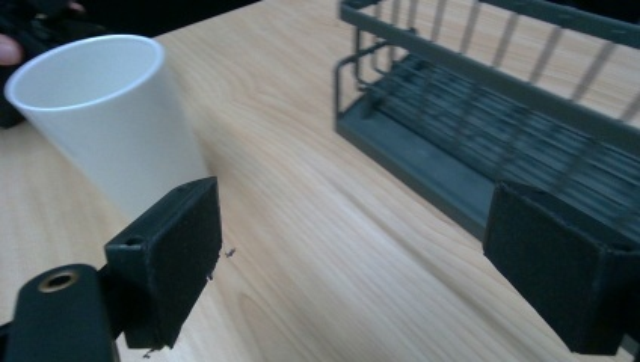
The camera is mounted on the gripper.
Prompt: In this image, which is closer: point (482,297) or point (61,213)? Reply in plain English.
Response: Pretty sure it's point (482,297).

Prompt: Estimate the extra distance from the camera to point (331,195) compared with point (52,134). Reply in plain English.
Response: 7.8 cm behind.

Prompt: Does point (586,46) or point (189,153) sit farther from the camera? Reply in plain English.
Response: Probably point (586,46).

